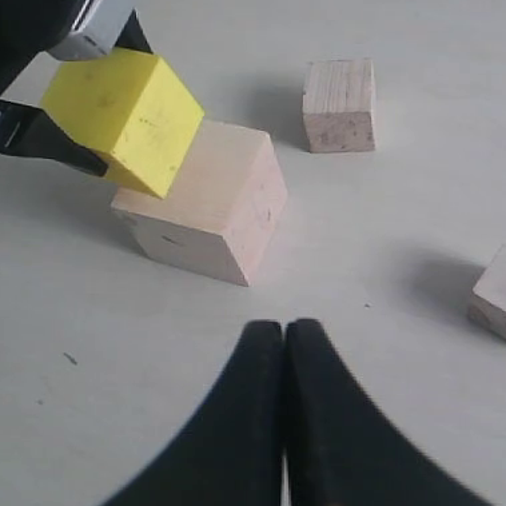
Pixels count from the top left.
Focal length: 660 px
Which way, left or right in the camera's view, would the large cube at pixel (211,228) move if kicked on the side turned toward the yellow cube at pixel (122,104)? right
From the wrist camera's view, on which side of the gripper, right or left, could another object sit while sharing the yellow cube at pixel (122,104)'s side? left
